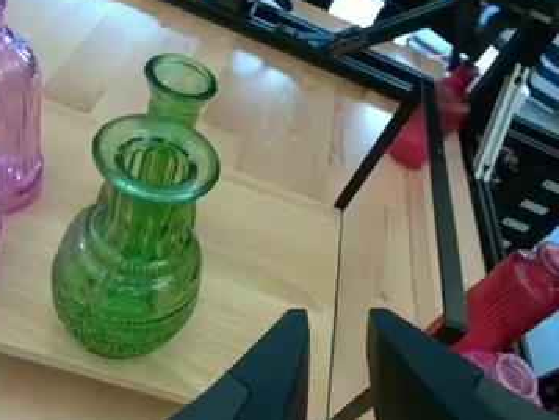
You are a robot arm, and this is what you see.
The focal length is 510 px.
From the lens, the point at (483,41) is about 51.8 centimetres away.
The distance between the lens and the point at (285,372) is 7.3 centimetres.
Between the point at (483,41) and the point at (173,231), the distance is 42.8 centimetres.
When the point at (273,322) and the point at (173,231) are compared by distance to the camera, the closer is the point at (173,231).
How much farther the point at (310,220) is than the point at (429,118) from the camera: 10.1 centimetres.
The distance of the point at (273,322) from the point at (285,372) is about 26.4 centimetres.
